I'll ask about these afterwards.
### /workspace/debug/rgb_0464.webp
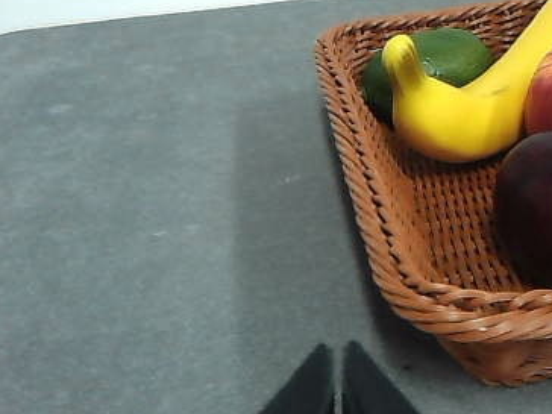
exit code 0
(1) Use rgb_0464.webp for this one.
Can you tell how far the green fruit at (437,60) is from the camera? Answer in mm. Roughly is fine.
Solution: Roughly 394 millimeters
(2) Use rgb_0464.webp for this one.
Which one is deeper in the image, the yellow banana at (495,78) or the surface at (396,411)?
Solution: The yellow banana at (495,78)
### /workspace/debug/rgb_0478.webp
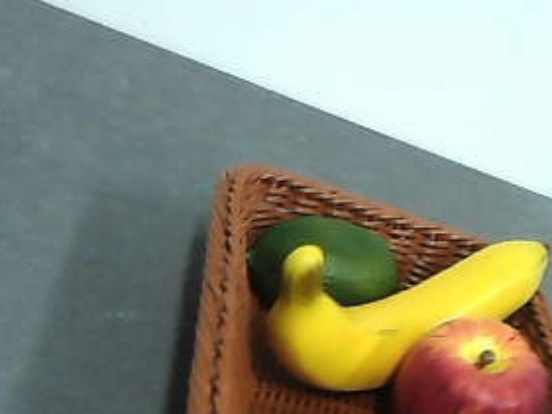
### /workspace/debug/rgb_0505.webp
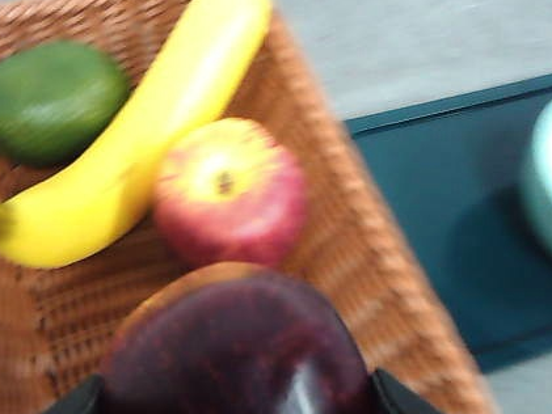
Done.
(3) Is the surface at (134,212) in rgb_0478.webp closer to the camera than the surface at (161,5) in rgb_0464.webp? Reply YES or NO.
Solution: YES
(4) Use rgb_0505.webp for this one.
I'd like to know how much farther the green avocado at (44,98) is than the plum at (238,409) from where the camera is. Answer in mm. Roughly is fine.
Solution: Roughly 190 millimeters
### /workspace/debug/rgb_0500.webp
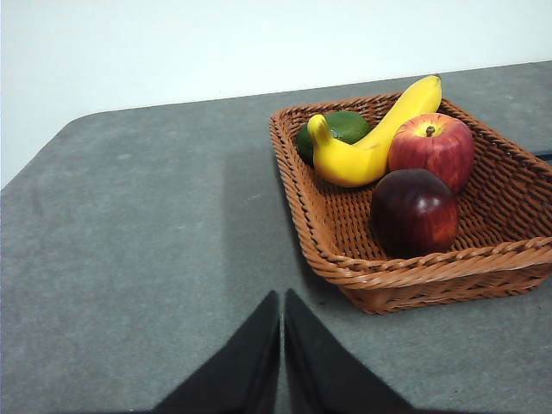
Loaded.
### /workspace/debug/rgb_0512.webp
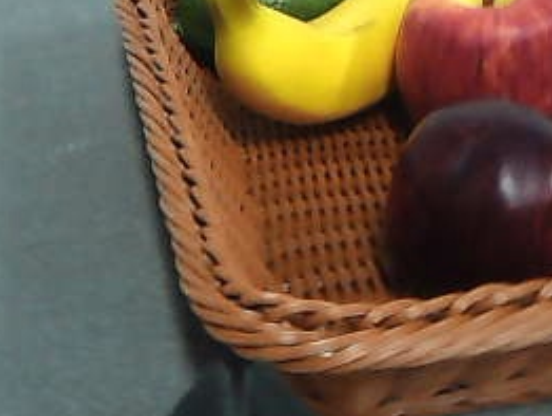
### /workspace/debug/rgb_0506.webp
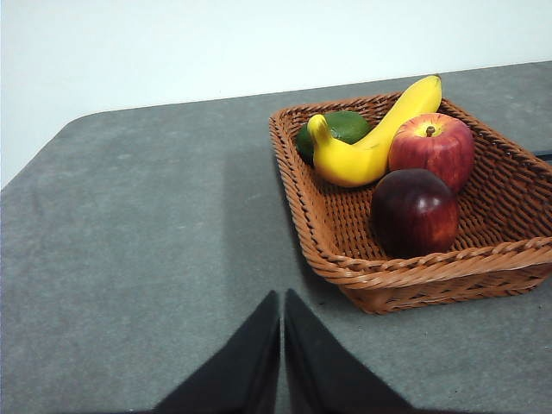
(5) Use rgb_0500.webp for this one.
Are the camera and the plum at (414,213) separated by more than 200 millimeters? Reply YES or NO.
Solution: YES
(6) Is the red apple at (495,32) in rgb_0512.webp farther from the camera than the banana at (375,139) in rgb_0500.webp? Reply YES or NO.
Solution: NO
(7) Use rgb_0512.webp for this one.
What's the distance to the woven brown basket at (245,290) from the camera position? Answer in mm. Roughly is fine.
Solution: Roughly 224 millimeters
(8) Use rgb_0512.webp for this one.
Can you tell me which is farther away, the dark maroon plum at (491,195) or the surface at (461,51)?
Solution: The surface at (461,51)
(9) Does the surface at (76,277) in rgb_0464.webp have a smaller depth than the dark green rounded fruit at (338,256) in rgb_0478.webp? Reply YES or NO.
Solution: YES
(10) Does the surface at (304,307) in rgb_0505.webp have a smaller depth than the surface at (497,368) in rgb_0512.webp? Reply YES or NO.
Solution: YES
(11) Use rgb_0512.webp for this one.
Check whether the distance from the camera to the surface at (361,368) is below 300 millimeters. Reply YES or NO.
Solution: YES
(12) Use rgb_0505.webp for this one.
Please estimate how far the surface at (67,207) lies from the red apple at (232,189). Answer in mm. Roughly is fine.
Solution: Roughly 72 millimeters
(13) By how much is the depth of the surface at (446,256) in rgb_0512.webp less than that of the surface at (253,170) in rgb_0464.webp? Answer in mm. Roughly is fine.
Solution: 145 millimeters
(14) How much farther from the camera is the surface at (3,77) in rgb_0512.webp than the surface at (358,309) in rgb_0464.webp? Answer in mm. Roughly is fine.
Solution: 145 millimeters
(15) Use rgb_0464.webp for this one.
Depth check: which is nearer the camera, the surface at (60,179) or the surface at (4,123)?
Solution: The surface at (60,179)
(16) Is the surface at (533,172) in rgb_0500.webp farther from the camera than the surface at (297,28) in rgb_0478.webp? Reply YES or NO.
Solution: NO
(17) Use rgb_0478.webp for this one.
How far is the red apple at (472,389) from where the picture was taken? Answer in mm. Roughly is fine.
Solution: Roughly 375 millimeters
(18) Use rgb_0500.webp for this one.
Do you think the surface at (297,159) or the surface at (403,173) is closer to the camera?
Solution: The surface at (403,173)
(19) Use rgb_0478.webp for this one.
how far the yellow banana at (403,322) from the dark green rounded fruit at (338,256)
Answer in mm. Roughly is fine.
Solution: Roughly 52 millimeters
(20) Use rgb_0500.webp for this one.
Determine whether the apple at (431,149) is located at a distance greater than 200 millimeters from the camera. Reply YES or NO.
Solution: YES
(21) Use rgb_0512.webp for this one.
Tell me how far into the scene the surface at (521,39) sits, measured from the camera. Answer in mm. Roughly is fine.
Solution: Roughly 324 millimeters
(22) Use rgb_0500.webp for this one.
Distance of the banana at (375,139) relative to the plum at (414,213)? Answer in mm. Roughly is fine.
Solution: Roughly 133 millimeters
